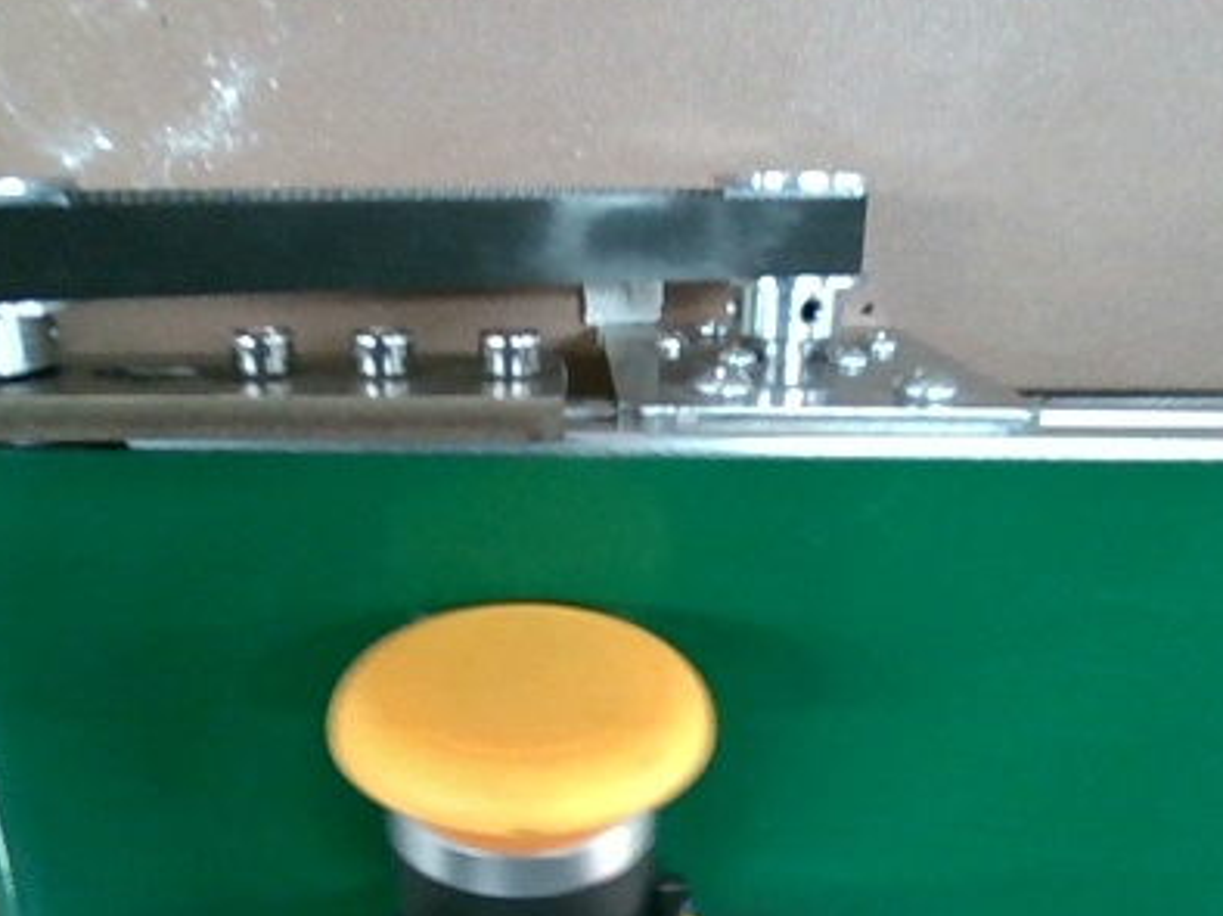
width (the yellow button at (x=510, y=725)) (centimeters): 3.0
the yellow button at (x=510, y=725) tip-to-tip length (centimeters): 4.4
